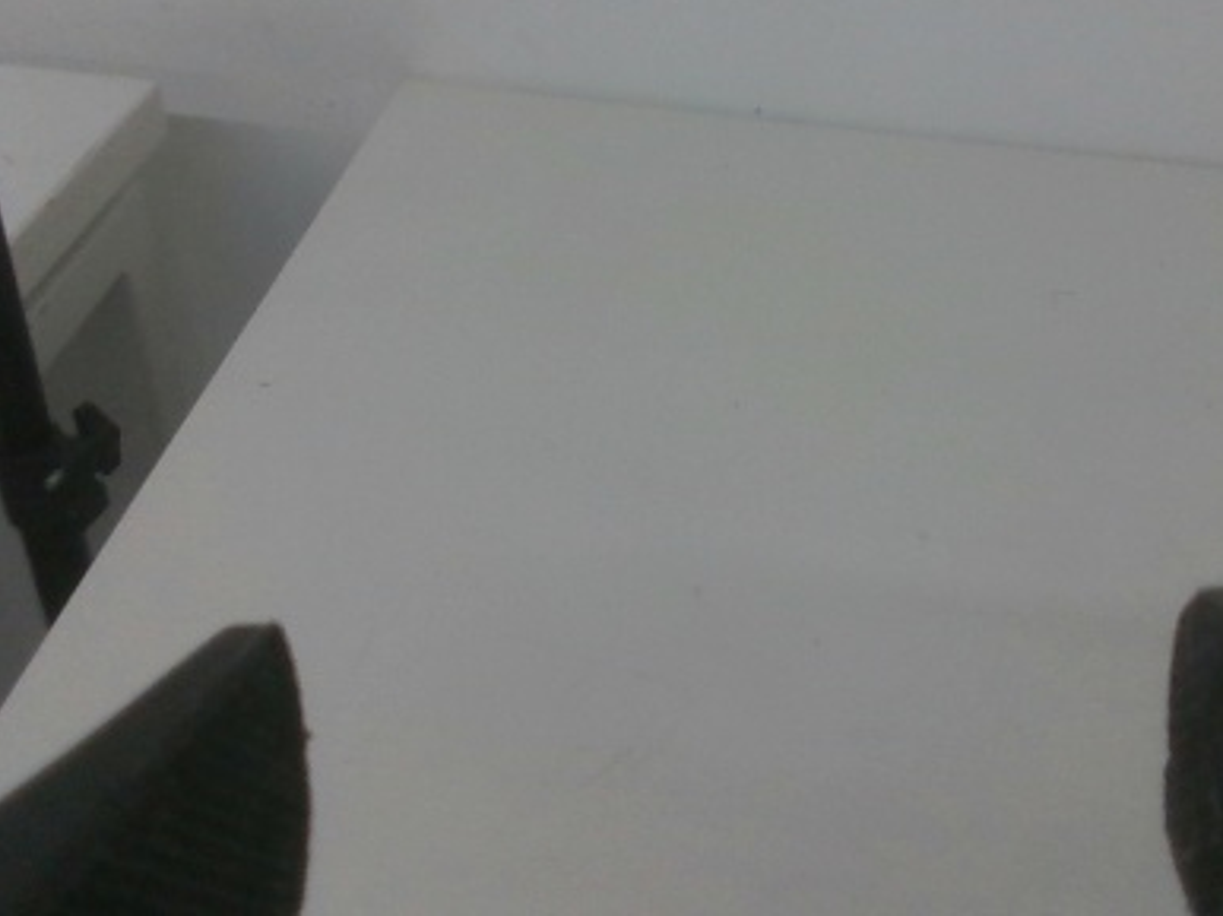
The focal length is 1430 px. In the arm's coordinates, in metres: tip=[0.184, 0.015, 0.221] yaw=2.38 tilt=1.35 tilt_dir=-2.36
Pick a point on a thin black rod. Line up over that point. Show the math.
Thin black rod: pixel (17, 375)
Going straight down, the gripper lands: below the image
Offset right in the image ≈ -0.215 m
Offset up in the image ≈ 0.308 m
Image right, in the arm's axes = (cos(yaw), sin(yaw)) = (cos(2.38), sin(2.38)) = (-0.724, 0.690)
Image up, in the arm's axes = (-sin(yaw), cos(yaw)) = (-0.690, -0.724)
Move = offset right × image right + offset up × image up = -0.215 × (-0.724, 0.690) + 0.308 × (-0.690, -0.724) = (-0.057, -0.371) m
New position = tip + move = (0.184, 0.015) + (-0.057, -0.371) = (0.127, -0.356) m
Distance to move = √((-0.057)² + (-0.371)²) = 0.375 m
Already lined up (within 0.02 m)? 0.375 ≥ 0.02, so no
